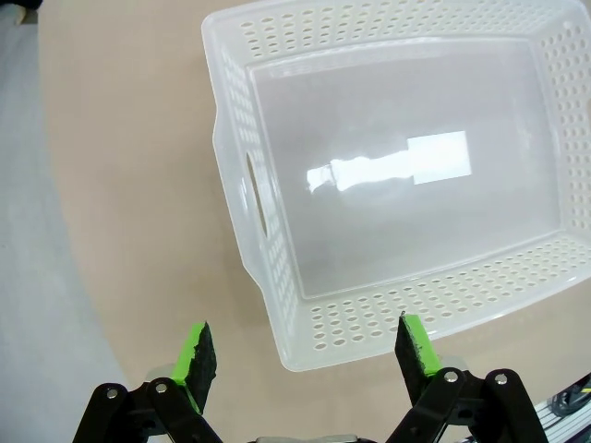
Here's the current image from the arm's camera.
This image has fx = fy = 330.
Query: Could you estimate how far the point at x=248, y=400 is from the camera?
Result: Close to 279 mm.
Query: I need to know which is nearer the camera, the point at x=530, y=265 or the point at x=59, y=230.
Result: The point at x=530, y=265, I think.
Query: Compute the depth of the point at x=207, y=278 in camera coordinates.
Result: About 258 mm.
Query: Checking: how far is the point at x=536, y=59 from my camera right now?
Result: It's roughly 218 mm from the lens.
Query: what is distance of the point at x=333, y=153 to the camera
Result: The depth is 239 mm.
